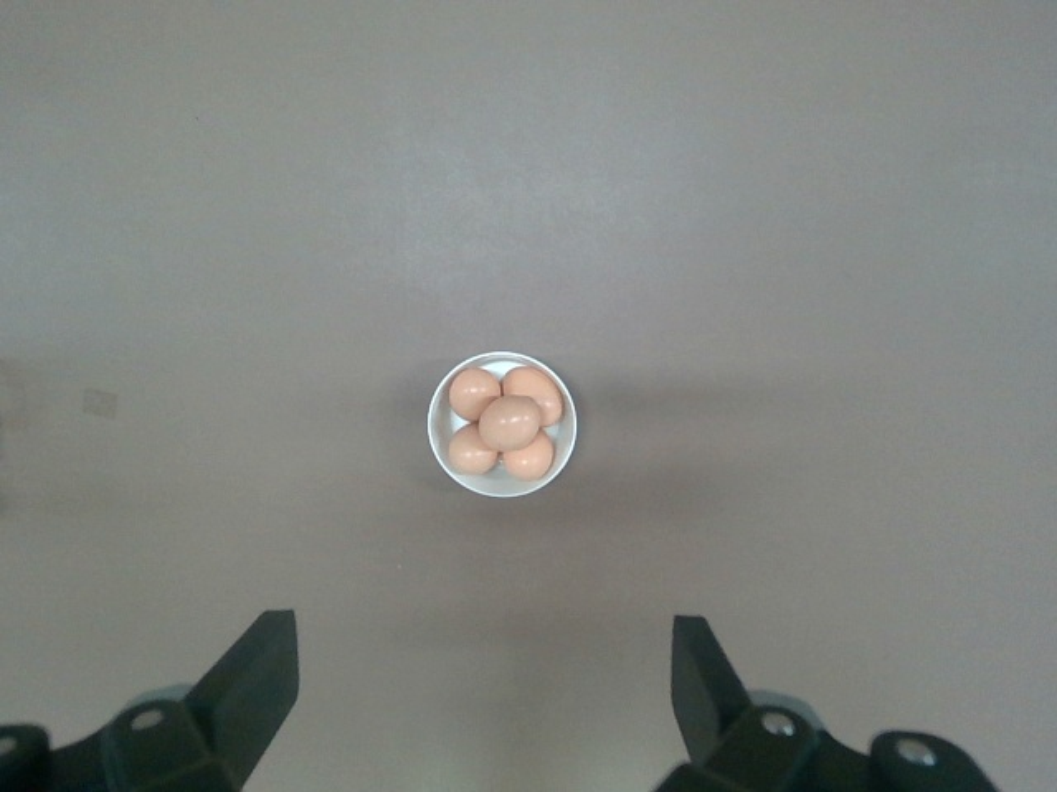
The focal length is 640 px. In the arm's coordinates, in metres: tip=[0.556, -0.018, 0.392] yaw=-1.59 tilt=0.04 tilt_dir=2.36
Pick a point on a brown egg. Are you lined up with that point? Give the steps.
Brown egg: at (522, 380)
Where the gripper would land: (527, 409)
Offset right in the picture ≈ -0.004 m
Offset up in the picture ≈ 0.022 m
Picture right, in the arm's axes = (cos(yaw), sin(yaw)) = (cos(-1.59), sin(-1.59)) = (-0.019, -1.000)
Picture up, in the arm's axes = (-sin(yaw), cos(yaw)) = (1.000, -0.019)
Move = offset right · picture right + offset up · picture up = -0.004 · (-0.019, -1.000) + 0.022 · (1.000, -0.019) = (0.022, 0.004) m
New position = tip + move = (0.556, -0.018) + (0.022, 0.004) = (0.578, -0.014) m
Length of the move = √(0.022² + 0.004²) = 0.022 m
Lined up (within 0.02 m)? 0.022 ≥ 0.02, so no
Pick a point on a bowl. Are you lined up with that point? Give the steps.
Bowl: at (497, 482)
Where the gripper would land: (527, 409)
Offset right in the picture ≈ -0.026 m
Offset up in the picture ≈ -0.063 m
Picture right, in the arm's axes = (cos(yaw), sin(yaw)) = (cos(-1.59), sin(-1.59)) = (-0.019, -1.000)
Picture up, in the arm's axes = (-sin(yaw), cos(yaw)) = (1.000, -0.019)
Move = offset right · picture right + offset up · picture up = -0.026 · (-0.019, -1.000) + (-0.063) · (1.000, -0.019) = (-0.063, 0.027) m
New position = tip + move = (0.556, -0.018) + (-0.063, 0.027) = (0.493, 0.009) m
Length of the move = √((-0.063)² + 0.027²) = 0.069 m
Lined up (within 0.02 m)? 0.069 ≥ 0.02, so no
